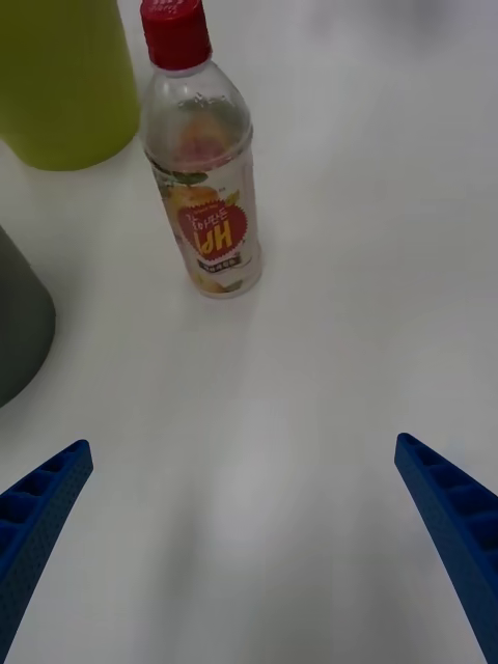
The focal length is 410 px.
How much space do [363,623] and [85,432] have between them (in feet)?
0.756

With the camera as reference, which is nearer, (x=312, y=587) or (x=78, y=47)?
(x=312, y=587)

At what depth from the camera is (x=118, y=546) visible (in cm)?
27.7

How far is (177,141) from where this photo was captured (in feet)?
0.741

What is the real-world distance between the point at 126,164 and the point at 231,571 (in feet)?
1.317

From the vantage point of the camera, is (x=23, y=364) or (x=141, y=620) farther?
(x=23, y=364)

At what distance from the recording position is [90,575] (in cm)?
27.1

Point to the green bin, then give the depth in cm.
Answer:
(64, 78), 36.1 cm

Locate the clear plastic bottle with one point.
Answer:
(203, 177)

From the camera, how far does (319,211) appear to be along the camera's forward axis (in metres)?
0.393

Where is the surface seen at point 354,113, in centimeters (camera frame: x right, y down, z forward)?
(11.9, -24.7, 45.3)

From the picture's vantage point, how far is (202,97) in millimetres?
215

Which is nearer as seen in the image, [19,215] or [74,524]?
[74,524]

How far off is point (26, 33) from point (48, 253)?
6.97 inches

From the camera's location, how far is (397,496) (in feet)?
0.910

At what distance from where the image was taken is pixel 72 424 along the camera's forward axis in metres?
0.316

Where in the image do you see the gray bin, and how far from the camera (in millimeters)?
(19, 312), 300 millimeters

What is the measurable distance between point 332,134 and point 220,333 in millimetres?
264

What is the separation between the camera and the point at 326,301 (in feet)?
1.143

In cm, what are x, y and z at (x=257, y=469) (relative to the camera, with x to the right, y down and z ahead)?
(0.7, 9.7, 29.1)
